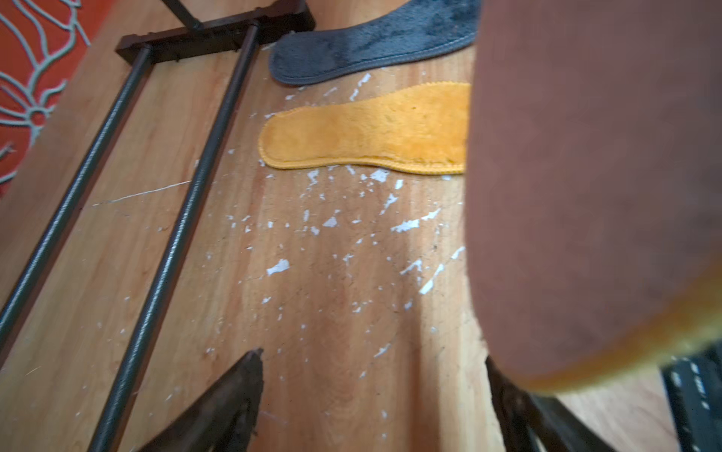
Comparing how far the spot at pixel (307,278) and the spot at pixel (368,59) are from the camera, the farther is the spot at pixel (368,59).
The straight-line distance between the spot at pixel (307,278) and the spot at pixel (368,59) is 20.2cm.
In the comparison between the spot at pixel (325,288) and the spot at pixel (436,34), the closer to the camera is the spot at pixel (325,288).
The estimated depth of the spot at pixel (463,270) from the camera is 16.5cm.
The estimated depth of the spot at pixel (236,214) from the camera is 23.4cm.
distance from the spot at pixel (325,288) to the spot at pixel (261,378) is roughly 8.9cm
